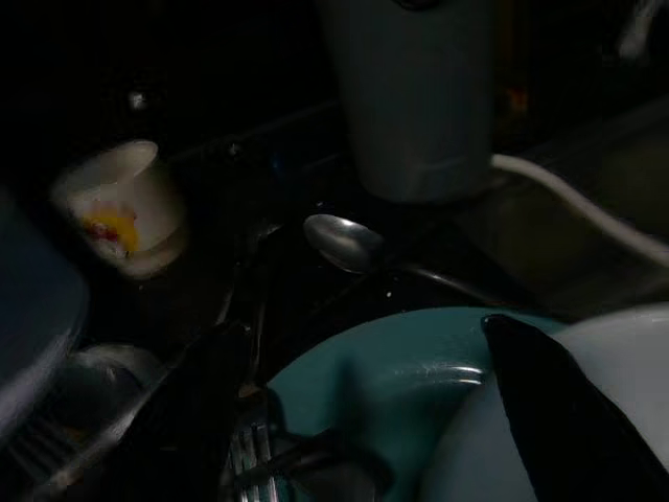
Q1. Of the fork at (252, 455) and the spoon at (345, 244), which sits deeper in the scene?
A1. spoon

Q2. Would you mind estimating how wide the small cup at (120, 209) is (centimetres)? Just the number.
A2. 7.3

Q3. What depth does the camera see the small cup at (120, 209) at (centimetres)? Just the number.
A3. 30.4

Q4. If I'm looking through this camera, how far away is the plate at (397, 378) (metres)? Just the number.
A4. 0.216

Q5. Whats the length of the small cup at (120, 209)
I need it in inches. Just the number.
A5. 4.3

